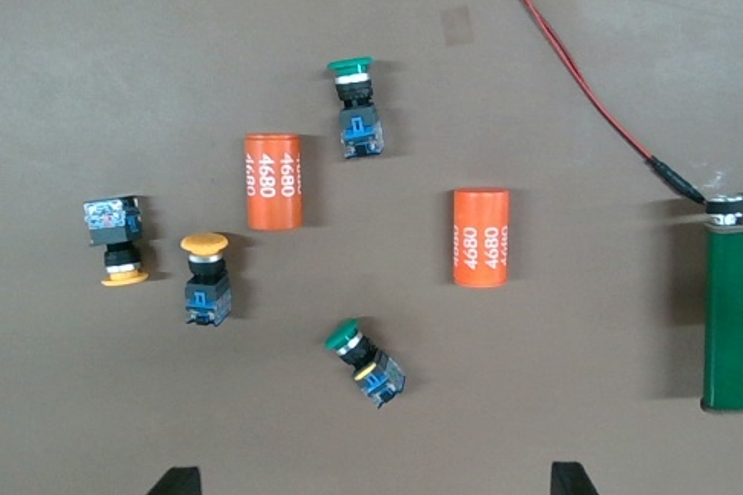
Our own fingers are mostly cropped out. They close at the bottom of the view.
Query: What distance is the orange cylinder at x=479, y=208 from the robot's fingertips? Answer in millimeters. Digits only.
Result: 341
